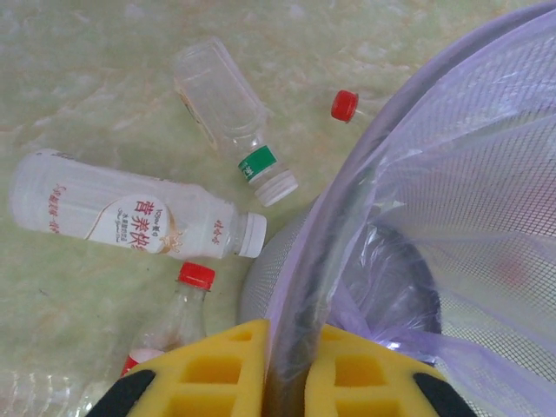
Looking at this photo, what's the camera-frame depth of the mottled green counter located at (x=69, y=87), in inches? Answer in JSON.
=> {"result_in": 13.2}
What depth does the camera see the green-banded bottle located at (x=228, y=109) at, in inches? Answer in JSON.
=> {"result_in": 12.4}
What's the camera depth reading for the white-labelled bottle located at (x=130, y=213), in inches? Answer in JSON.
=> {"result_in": 10.7}
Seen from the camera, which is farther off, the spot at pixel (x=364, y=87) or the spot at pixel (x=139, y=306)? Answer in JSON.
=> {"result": "spot at pixel (x=364, y=87)"}
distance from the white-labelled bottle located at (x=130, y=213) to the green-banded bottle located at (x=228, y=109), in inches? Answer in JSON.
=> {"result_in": 5.0}
